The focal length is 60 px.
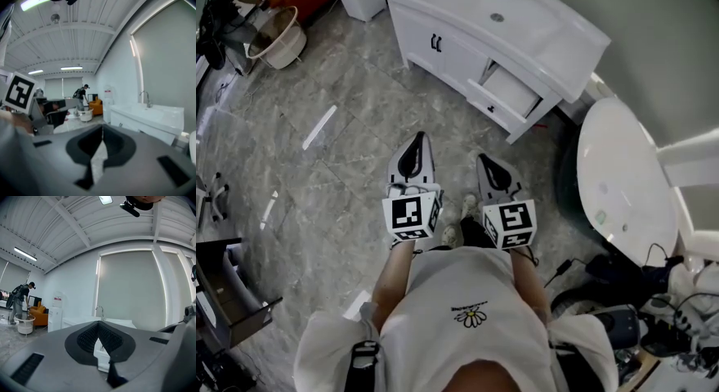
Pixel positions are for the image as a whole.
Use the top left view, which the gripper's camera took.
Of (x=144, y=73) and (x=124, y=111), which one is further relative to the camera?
(x=144, y=73)

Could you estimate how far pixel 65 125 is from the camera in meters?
1.77

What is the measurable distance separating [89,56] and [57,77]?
3291mm

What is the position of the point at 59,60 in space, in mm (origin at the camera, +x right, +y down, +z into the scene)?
(-1992, -1838, 2320)

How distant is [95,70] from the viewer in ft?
12.60

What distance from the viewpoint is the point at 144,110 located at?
0.55 meters

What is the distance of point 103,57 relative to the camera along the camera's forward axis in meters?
2.24

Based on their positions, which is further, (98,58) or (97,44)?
(98,58)

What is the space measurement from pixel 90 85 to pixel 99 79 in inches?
55.31

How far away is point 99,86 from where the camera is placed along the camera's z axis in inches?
139.28

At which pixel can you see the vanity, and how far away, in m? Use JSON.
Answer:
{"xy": [150, 119], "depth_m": 0.339}

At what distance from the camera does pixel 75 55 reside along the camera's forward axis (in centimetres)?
220.4

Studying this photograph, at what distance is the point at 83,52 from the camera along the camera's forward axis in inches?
82.16

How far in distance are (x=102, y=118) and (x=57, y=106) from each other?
2218mm

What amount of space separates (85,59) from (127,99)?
2757 millimetres

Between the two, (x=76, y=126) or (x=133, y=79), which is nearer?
(x=133, y=79)

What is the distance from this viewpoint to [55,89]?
4079 mm

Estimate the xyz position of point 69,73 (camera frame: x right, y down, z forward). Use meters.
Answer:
(-2.265, -1.889, 4.181)
